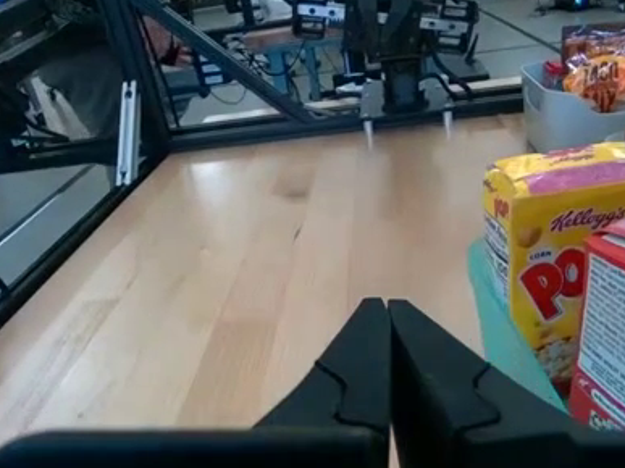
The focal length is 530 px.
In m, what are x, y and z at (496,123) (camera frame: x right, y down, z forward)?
(0.239, -0.143, 0.668)

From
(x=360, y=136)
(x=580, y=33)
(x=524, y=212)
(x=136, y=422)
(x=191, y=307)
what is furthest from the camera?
(x=360, y=136)

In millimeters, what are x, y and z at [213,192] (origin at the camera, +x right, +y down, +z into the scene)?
(-114, -48, 617)

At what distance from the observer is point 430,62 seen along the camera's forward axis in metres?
0.70

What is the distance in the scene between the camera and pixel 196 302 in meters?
0.42

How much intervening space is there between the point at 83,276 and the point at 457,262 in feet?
1.09

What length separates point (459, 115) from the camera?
70.6cm

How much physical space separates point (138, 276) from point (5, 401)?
14.7 cm

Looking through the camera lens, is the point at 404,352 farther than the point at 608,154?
No

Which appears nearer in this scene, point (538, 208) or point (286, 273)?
point (538, 208)

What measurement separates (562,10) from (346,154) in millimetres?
5886

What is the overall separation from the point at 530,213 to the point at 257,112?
0.70 metres

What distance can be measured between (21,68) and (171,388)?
678 millimetres

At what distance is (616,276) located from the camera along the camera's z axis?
6.81 inches

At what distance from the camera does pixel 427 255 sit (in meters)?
0.42

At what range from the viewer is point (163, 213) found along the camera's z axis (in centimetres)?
58.4

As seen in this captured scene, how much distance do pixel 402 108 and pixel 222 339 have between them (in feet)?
1.52

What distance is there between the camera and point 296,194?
1.878 feet

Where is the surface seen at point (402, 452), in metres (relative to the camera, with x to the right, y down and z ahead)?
(0.016, 0.037, 0.089)

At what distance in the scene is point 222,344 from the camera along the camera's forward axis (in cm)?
36.4

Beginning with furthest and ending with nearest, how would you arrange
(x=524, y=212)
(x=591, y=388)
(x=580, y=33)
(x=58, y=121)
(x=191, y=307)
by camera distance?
(x=58, y=121) > (x=580, y=33) > (x=191, y=307) > (x=524, y=212) > (x=591, y=388)

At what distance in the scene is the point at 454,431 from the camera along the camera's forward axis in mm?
61
